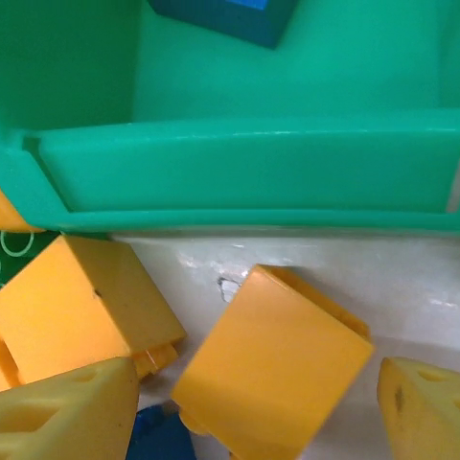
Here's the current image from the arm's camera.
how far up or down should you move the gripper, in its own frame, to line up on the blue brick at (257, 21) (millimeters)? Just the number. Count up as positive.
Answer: 81
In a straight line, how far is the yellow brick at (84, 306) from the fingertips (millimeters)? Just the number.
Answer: 48
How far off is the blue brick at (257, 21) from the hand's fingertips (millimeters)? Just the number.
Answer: 99
